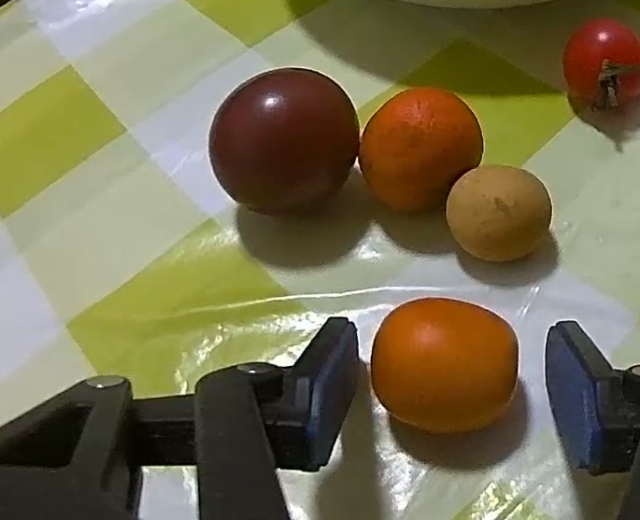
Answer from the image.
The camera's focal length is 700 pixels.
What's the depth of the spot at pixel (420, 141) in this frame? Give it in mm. around 175 mm
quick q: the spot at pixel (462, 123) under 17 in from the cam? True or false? true
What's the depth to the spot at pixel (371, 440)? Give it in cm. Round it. around 16 cm
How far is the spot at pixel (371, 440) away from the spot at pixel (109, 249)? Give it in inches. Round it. around 4 in
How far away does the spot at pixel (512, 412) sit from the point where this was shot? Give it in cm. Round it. around 16 cm
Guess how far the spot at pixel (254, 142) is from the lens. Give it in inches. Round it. around 7 in
